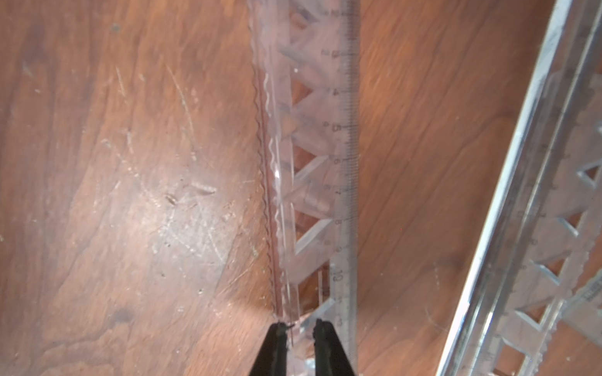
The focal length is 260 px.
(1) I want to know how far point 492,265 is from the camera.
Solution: It's roughly 3.9in from the lens.
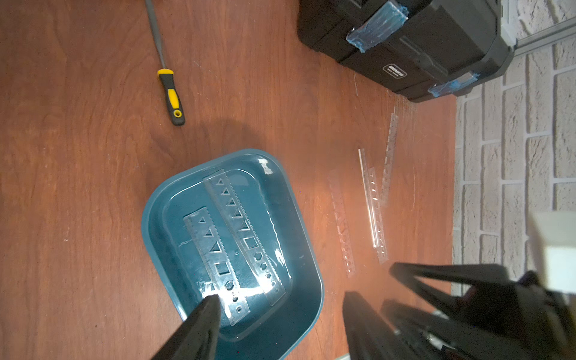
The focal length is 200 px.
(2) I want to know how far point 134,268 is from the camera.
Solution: It's roughly 9.1in from the lens.
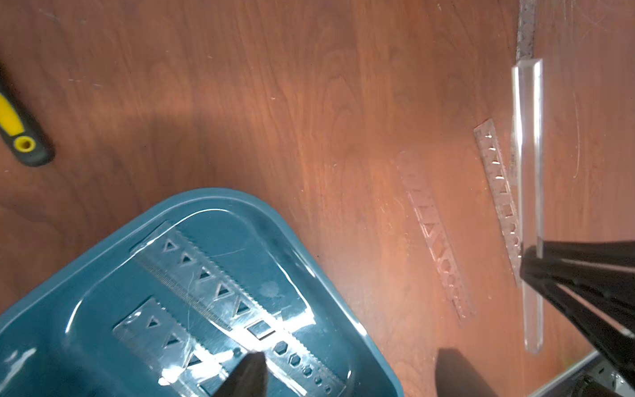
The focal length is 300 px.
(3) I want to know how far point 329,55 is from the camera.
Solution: It's roughly 10.1in from the lens.
